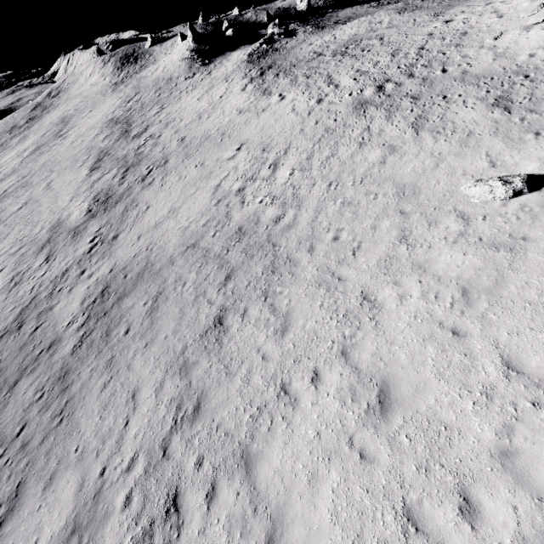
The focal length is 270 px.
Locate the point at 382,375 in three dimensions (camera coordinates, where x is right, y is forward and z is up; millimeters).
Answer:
(3129, 7672, -2913)

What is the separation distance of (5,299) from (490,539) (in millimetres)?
23995

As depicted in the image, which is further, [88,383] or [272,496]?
[88,383]

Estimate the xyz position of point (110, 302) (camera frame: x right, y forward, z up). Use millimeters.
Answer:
(-8448, 14266, -1583)

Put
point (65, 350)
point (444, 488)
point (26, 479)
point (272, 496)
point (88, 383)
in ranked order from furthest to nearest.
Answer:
point (65, 350)
point (88, 383)
point (26, 479)
point (272, 496)
point (444, 488)

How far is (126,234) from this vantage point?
18.4 meters

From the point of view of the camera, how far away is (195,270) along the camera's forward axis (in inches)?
555

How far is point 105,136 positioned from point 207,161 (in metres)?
22.5

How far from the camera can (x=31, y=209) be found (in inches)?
1037

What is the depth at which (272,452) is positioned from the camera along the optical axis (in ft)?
24.6

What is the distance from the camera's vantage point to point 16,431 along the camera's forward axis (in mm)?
10328

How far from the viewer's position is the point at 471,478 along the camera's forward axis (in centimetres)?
559

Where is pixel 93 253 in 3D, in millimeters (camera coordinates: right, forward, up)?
(-11672, 17828, 1198)

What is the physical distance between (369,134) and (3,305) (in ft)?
80.1

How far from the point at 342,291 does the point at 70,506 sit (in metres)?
10.9

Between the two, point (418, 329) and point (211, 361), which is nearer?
point (418, 329)

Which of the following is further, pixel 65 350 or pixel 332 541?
pixel 65 350

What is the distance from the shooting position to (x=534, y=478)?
5.25 m

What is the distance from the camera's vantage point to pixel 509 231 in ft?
29.9

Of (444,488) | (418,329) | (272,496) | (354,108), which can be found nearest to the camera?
(444,488)

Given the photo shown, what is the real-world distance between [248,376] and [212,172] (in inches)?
631

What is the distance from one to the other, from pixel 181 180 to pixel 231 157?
4.24 m

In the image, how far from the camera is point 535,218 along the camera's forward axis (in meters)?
9.09
